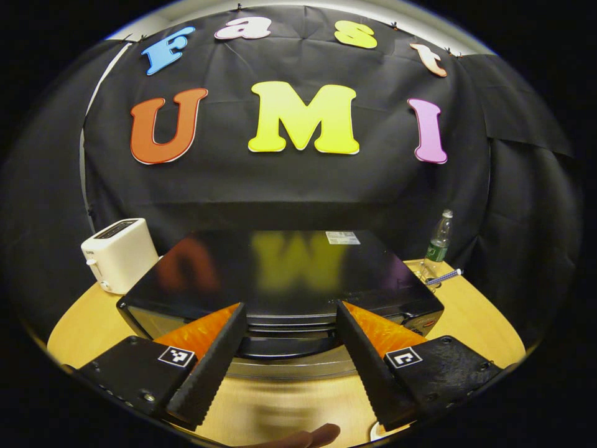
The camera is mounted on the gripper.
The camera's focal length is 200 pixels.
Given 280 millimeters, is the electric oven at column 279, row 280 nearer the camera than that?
yep
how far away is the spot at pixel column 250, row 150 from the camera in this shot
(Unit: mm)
The depth is 507 millimeters.
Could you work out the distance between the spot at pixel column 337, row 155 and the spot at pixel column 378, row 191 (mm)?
Around 176 millimeters.
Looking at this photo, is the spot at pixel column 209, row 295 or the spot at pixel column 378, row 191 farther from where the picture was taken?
The spot at pixel column 378, row 191 is farther.
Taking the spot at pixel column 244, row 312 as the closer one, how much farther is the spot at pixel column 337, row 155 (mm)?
402 millimeters farther.
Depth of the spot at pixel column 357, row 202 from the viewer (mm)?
The depth is 572 millimeters.
